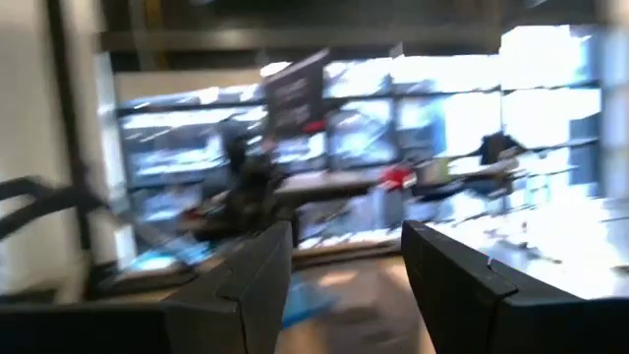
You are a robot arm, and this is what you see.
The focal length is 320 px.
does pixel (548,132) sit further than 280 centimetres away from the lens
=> Yes.
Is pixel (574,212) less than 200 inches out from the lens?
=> Yes.
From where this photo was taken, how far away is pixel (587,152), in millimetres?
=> Its depth is about 3543 millimetres.
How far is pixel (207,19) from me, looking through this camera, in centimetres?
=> About 308.9 centimetres.
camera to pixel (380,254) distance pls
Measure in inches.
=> About 31.3 inches.
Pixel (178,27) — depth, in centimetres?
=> The depth is 306.2 centimetres.
